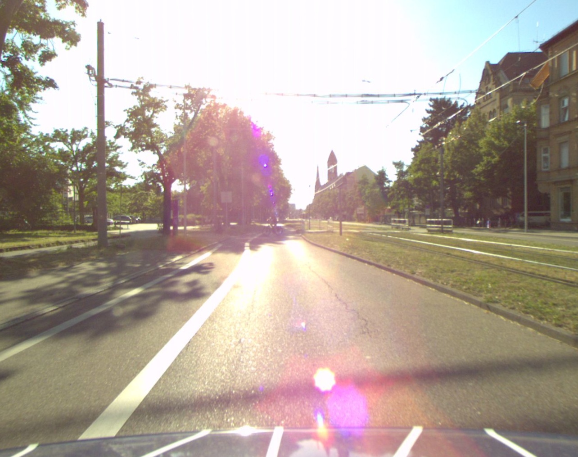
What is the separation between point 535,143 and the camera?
137ft

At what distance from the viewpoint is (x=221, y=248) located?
73.2ft

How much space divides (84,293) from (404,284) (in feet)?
24.7

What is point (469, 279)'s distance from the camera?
960cm

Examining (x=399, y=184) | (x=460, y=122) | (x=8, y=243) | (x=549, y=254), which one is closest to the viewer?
(x=549, y=254)

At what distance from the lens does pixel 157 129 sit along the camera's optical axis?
28.6 metres

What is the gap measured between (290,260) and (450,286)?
7.82 metres

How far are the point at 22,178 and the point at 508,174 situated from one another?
42063mm

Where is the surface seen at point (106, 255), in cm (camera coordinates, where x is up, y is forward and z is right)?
(-109, 1679, -759)

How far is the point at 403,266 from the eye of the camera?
38.9 feet

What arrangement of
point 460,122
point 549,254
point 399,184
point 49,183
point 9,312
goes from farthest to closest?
1. point 399,184
2. point 460,122
3. point 49,183
4. point 549,254
5. point 9,312

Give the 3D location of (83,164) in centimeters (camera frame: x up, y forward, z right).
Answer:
(541, 3388, -1738)

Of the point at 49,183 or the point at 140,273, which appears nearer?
the point at 140,273

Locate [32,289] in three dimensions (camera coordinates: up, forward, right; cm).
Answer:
(-145, 963, -613)

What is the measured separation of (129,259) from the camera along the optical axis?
1640cm

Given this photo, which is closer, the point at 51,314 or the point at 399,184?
the point at 51,314

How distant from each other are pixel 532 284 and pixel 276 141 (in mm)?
63467

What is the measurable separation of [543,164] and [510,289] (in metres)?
34.0

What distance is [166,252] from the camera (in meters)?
19.6

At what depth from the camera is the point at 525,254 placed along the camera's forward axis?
587 inches

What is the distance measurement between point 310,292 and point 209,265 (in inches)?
257

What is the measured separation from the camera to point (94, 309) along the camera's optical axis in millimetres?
8059

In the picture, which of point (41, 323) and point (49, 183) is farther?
point (49, 183)
